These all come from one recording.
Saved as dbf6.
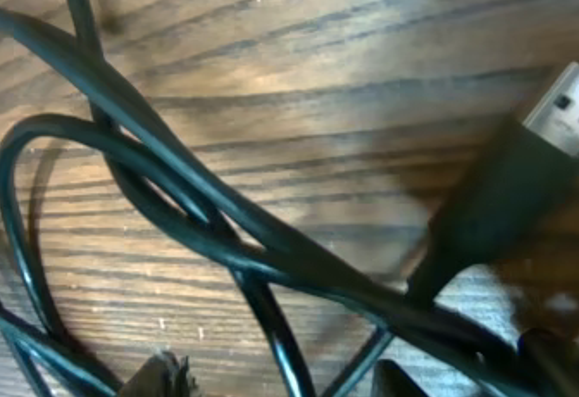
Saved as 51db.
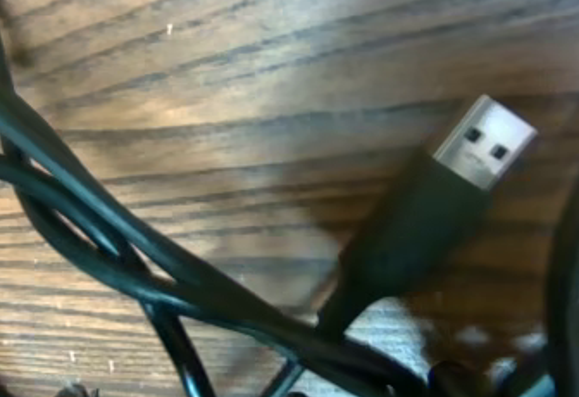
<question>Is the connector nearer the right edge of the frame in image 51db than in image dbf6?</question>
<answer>no</answer>
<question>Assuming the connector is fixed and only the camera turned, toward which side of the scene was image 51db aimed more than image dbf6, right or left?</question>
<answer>right</answer>
